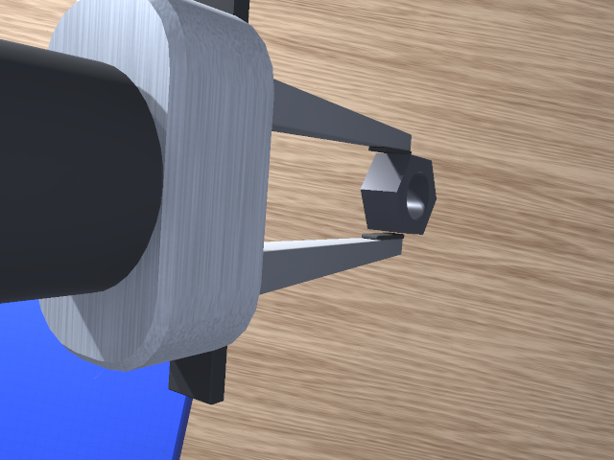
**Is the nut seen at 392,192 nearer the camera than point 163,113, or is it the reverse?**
point 163,113

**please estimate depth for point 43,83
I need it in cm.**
12 cm

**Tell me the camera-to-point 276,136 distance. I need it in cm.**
120 cm

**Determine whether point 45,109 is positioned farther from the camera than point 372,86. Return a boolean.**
false

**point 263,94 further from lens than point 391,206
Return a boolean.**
false

